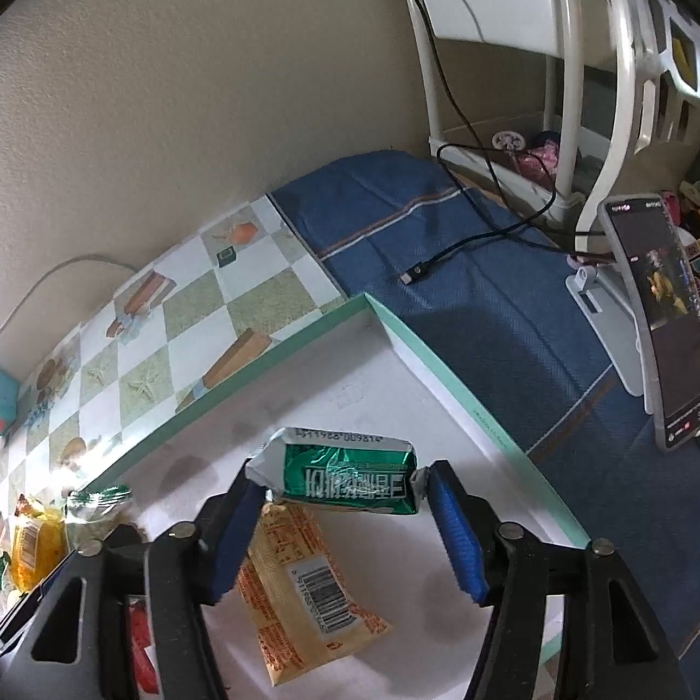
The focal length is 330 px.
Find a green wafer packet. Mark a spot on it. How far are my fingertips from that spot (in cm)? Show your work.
Where the fingertips would meet: pixel (345, 468), depth ≈ 12.9 cm
Green wafer packet: pixel (332, 468), depth ≈ 10.9 cm
Ahead = object depth - fingertip depth = 10.9 - 12.9 = -2.0 cm
Right of the fingertips ≈ -0.5 cm
Down from the fingertips ≈ -0.6 cm
Total distance = √(ahead² + right² + down²) = √((-2.0)² + (-0.5)² + (-0.6)²) = 2.1 cm
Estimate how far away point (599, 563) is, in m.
0.054
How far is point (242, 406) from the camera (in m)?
0.216
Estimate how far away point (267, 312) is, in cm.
25.8
